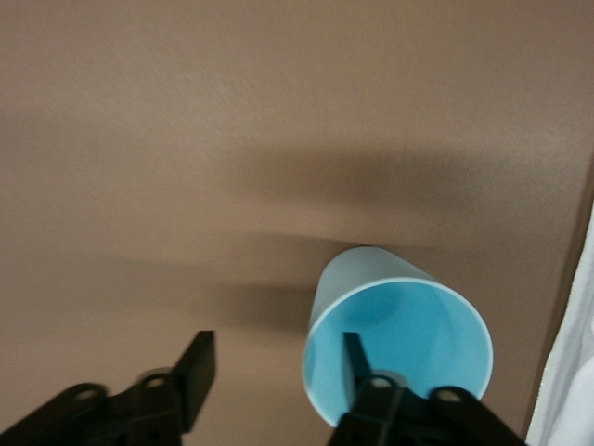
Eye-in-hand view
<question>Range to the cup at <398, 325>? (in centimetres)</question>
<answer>I'd estimate 22.0 cm.</answer>
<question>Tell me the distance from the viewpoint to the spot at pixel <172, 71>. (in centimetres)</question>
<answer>About 19.9 cm.</answer>
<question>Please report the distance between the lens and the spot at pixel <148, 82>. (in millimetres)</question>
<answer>About 200 mm.</answer>
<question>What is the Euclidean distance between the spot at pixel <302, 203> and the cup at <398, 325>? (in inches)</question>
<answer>I'd say 3.8 in.</answer>
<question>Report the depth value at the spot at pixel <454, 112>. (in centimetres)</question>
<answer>Approximately 20.3 cm.</answer>
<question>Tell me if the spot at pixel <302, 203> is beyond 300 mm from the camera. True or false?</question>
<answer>false</answer>
